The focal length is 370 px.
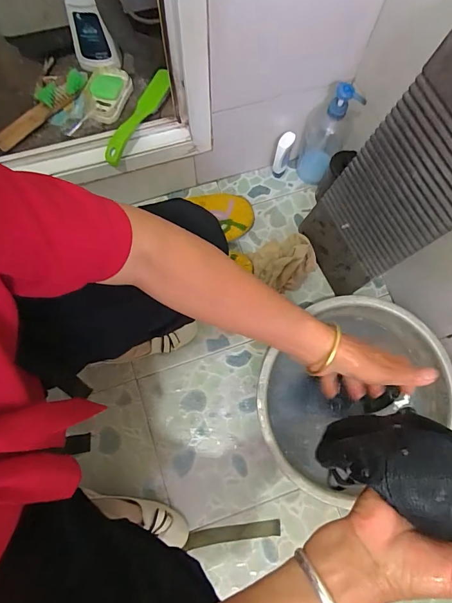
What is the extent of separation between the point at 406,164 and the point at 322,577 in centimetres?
51.7

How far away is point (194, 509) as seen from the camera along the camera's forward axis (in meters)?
0.72

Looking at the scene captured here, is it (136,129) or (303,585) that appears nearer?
(303,585)

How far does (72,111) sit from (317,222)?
1.767 ft

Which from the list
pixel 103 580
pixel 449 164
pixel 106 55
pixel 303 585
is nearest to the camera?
pixel 303 585

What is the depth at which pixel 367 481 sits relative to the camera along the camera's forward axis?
307mm

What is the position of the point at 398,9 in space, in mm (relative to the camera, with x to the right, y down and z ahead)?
(283, -479, 590)

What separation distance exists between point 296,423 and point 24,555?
0.46 meters

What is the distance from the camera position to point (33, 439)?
0.30 metres

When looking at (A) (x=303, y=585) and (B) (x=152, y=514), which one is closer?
(A) (x=303, y=585)

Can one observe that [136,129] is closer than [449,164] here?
No

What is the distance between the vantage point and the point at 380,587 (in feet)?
0.91

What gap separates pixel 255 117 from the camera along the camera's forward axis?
2.524ft

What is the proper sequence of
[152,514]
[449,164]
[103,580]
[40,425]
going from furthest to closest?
[152,514], [449,164], [103,580], [40,425]

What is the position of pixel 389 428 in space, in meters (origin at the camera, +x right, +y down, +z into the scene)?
(0.152, 0.117, 0.346)

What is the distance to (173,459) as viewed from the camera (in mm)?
744

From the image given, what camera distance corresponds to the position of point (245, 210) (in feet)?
2.72

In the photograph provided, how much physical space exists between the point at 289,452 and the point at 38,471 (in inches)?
18.87

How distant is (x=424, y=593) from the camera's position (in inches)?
10.47

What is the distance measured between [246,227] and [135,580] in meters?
0.65

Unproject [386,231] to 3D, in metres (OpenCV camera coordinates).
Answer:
(0.274, -0.120, 0.629)

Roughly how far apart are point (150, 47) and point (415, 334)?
711 mm

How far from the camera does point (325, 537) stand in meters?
0.30
